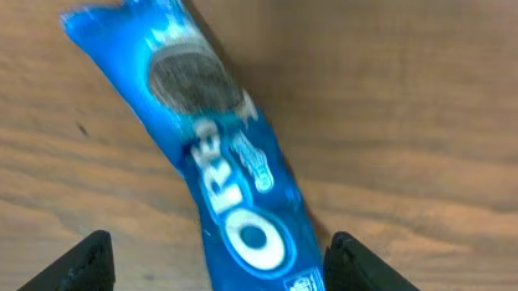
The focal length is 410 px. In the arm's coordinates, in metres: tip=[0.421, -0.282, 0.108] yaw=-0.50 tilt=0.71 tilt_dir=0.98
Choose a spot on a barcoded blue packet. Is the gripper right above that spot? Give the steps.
Barcoded blue packet: at (140, 37)
Where the gripper would land: (199, 237)
Gap right in the image: about -0.029 m
Gap up in the image: about 0.089 m
Image right, in the arm's axes = (cos(yaw), sin(yaw)) = (cos(-0.50), sin(-0.50)) = (0.878, -0.479)
Image up, in the arm's axes = (-sin(yaw), cos(yaw)) = (0.479, 0.878)
Move = gap right * image right + gap up * image up = -0.029 * (0.878, -0.479) + 0.089 * (0.479, 0.878) = (0.017, 0.092) m
New position = tip + move = (0.421, -0.282) + (0.017, 0.092) = (0.438, -0.190) m
Distance to move = sqrt(0.017^2 + 0.092^2) = 0.094 m
Lined up (within 0.02 m)? 0.094 >= 0.02, so no
